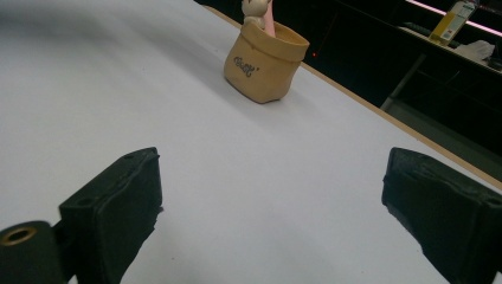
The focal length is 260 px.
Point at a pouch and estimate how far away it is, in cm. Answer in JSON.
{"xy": [266, 65], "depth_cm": 27.6}
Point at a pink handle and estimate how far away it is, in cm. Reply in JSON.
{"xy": [269, 15], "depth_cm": 28.6}
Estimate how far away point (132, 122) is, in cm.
20.9
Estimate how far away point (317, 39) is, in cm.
185.6
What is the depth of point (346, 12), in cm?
107.3
